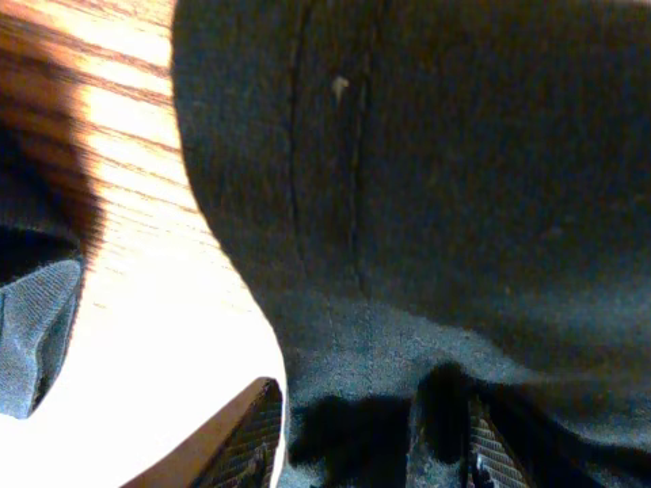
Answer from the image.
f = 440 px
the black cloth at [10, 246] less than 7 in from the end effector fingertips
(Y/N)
Y.
